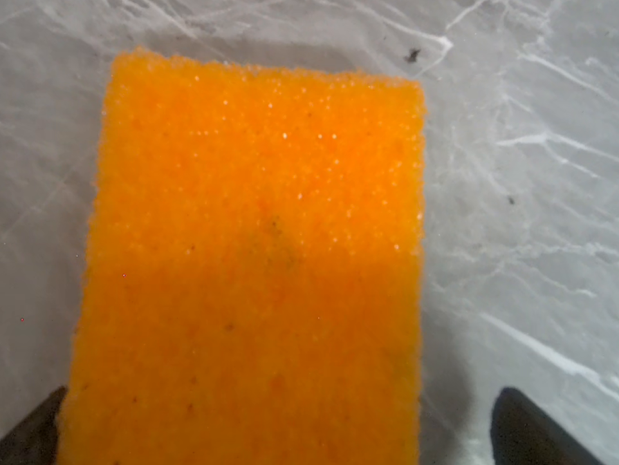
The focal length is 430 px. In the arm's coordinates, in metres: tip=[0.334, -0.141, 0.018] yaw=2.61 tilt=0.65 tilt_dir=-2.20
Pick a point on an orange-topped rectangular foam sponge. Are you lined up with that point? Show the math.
Orange-topped rectangular foam sponge: at (240, 413)
Spot straight below the gripper: (283, 419)
Error right in the picture ≈ -0.009 m
Error up in the picture ≈ 0.005 m
Picture right, in the arm's axes = (cos(yaw), sin(yaw)) = (cos(2.61), sin(2.61)) = (-0.862, 0.507)
Picture up, in the arm's axes = (-sin(yaw), cos(yaw)) = (-0.507, -0.862)
Move = error right × picture right + error up × picture up = -0.009 × (-0.862, 0.507) + 0.005 × (-0.507, -0.862) = (0.005, -0.009) m
Target = tip + move = (0.334, -0.141) + (0.005, -0.009) = (0.339, -0.150) m
Length of the move = √(0.005² + (-0.009)²) = 0.010 m
Lined up (within 0.02 m)? 0.010 < 0.02, so yes
